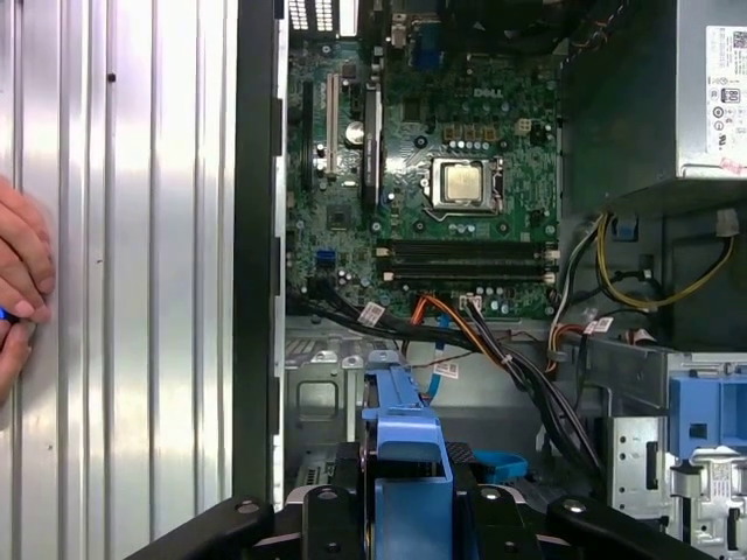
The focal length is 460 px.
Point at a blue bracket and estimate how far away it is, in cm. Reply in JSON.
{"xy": [413, 513], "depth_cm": 11.4}
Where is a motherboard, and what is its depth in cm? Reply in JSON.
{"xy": [424, 154], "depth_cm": 41.4}
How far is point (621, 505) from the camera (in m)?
0.27
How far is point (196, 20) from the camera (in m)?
0.42
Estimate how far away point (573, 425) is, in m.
0.33
